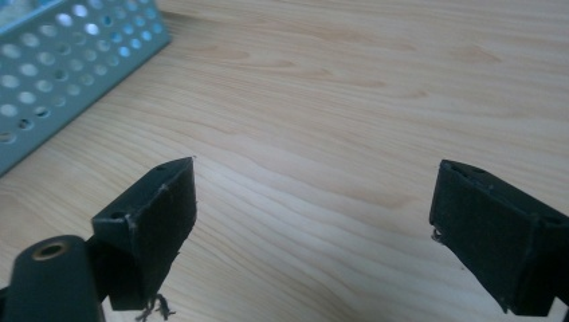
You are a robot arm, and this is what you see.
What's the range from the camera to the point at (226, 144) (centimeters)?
22.3 cm from the camera.
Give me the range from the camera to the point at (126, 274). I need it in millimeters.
Its depth is about 65 mm.
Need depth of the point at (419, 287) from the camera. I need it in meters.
Approximately 0.148 m.
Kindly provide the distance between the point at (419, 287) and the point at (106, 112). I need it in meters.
I'd say 0.279 m.
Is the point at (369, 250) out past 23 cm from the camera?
no
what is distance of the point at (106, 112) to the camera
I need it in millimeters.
Its depth is about 263 mm.
